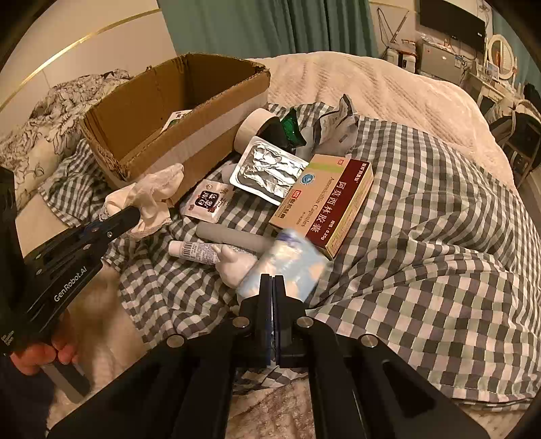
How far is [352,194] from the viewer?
0.600 feet

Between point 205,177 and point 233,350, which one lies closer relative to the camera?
point 233,350

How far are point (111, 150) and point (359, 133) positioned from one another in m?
0.46

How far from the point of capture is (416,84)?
348mm

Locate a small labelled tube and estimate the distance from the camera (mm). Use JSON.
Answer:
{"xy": [192, 252], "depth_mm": 227}

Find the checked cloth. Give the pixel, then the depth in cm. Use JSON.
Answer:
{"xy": [422, 236], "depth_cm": 14.8}

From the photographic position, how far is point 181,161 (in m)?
0.23

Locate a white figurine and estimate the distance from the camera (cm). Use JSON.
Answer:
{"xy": [233, 266], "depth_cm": 18.5}

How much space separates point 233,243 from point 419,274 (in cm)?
19.4

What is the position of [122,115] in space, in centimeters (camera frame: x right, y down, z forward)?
(-28.3, -21.3, 28.1)

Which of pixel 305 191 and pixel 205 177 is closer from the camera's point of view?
pixel 305 191

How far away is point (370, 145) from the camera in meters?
0.25

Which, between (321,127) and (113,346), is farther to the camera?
(321,127)

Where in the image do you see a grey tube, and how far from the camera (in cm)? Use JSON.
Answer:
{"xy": [230, 236], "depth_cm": 24.0}

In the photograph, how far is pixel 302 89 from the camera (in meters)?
0.43

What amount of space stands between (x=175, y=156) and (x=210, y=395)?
0.761 feet

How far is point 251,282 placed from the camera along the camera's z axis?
0.16 m

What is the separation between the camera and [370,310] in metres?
0.12

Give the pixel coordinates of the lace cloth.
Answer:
(148, 199)

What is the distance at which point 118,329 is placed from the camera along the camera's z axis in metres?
0.20

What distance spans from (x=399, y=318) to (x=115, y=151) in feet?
1.62

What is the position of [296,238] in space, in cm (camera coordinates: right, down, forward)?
(2.2, 1.1, 17.8)

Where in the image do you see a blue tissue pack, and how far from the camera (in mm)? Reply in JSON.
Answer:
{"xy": [290, 263], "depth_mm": 165}
